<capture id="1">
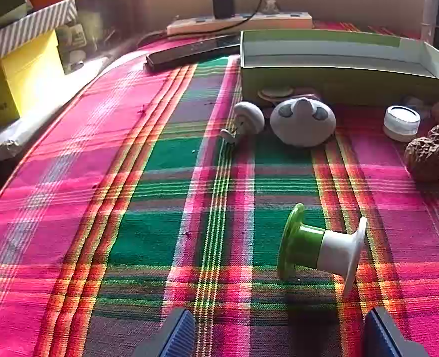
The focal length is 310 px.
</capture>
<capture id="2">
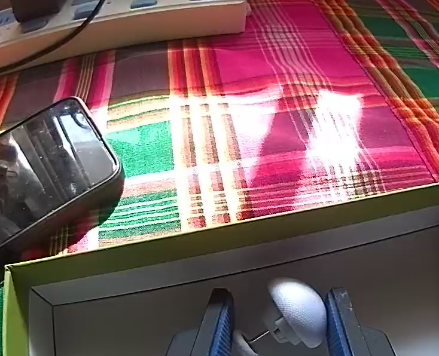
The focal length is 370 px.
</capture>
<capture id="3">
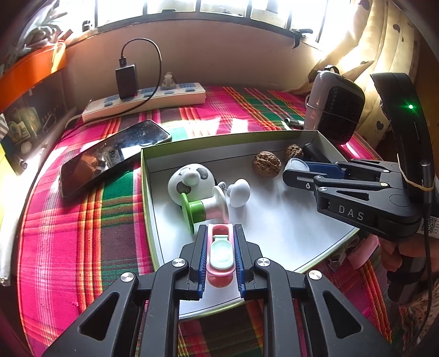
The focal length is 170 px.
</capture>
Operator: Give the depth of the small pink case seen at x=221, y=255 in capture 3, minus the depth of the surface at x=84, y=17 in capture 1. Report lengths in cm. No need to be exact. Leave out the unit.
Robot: -41
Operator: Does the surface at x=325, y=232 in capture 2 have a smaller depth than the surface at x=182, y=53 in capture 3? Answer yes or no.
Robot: Yes
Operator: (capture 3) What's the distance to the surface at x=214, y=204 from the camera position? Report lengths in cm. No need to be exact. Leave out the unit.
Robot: 12
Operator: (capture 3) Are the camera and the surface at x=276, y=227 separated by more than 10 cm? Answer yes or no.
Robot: Yes
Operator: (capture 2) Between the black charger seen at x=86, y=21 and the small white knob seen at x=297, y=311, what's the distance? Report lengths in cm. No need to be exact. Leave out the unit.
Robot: 22
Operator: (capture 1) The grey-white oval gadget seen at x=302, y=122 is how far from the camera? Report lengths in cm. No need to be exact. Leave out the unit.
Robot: 20
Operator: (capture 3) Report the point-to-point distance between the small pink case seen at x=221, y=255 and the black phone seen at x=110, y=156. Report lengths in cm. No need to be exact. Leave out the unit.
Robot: 17
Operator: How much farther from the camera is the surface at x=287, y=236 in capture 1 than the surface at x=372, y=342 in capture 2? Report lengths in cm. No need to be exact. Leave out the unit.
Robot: 3
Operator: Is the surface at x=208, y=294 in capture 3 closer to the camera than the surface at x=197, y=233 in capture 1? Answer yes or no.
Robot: Yes
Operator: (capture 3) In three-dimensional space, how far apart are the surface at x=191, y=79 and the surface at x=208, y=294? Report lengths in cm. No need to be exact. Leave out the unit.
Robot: 48
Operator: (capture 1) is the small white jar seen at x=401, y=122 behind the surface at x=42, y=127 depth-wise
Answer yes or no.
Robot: No
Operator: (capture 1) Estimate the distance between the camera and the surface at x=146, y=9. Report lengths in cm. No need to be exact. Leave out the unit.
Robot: 65
